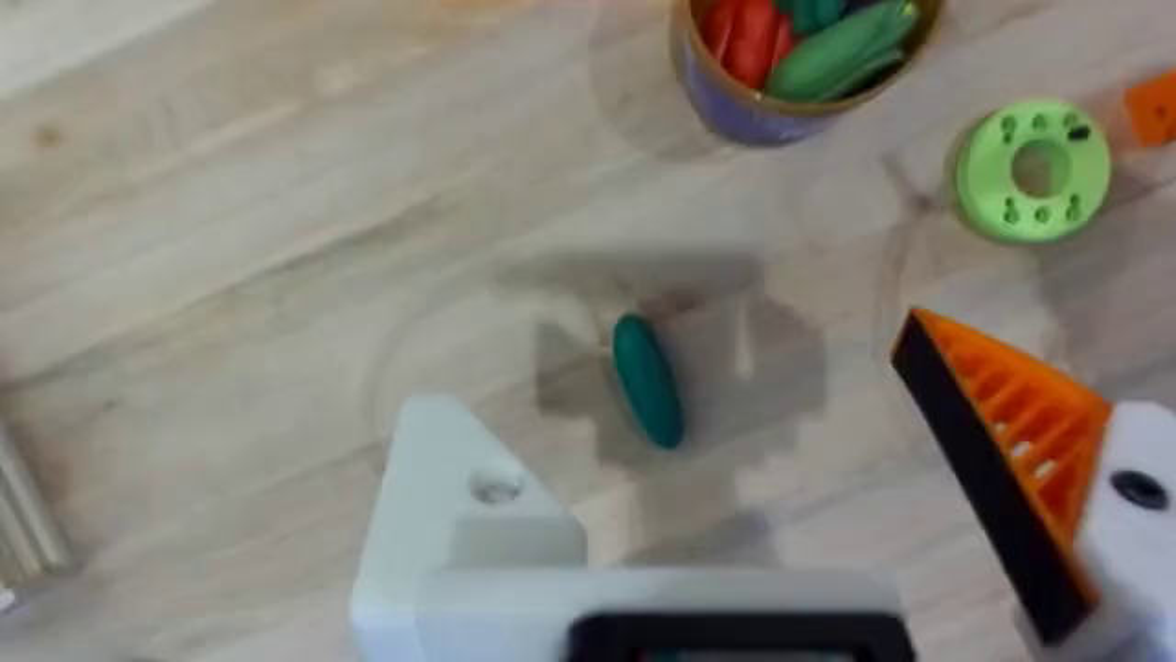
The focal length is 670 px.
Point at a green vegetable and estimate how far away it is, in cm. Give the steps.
Pixel: (647, 379)
Edges: (623, 316), (673, 446)
Size in pixels = sqrt((673 - 623)^2 + (446 - 316)^2) = 139 px
True size ≈ 9.3 cm
Depth = focal length * true size / size in pixels = 670 * 9.3 / 139 = 44.8 cm
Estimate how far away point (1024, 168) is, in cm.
46.6
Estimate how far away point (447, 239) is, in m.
0.480
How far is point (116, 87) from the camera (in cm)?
50.3
